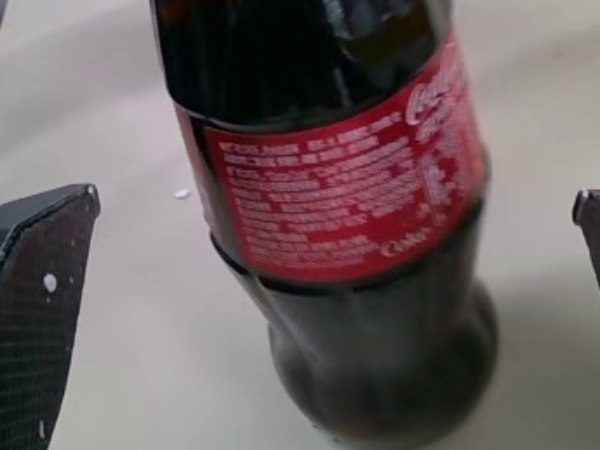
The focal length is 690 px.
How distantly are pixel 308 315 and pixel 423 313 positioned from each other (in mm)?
23

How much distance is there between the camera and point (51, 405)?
0.262ft

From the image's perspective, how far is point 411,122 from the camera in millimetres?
109

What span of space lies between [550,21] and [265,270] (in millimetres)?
190

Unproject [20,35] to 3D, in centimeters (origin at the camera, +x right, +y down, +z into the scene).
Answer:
(-16.3, -11.0, 38.0)

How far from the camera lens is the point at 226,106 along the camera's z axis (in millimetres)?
105

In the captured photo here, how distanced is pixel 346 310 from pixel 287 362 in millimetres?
44

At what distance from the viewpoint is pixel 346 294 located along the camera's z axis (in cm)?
12.7

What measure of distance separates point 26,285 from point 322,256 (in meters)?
0.058

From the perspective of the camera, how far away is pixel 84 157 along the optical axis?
284 millimetres

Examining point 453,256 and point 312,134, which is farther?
point 453,256

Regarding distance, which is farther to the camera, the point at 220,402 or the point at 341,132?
the point at 220,402

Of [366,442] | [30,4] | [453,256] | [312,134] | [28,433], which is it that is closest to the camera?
[28,433]

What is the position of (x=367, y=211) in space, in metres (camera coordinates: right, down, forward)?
(0.011, -0.002, 0.115)

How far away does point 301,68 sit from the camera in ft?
0.329

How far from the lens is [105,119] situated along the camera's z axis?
299 millimetres

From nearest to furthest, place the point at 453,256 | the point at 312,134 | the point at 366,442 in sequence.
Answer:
the point at 312,134 → the point at 453,256 → the point at 366,442

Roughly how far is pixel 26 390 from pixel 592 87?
8.45 inches

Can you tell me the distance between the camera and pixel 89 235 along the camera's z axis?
96mm

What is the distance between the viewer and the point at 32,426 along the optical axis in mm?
74

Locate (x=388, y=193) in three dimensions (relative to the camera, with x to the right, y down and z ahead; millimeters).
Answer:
(14, -5, 114)

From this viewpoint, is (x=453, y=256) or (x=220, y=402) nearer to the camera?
(x=453, y=256)

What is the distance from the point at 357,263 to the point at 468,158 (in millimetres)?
28
